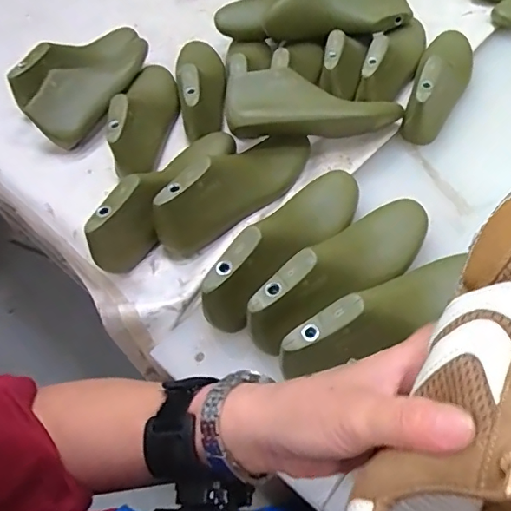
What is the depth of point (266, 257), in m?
0.545
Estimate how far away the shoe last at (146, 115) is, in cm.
73.7
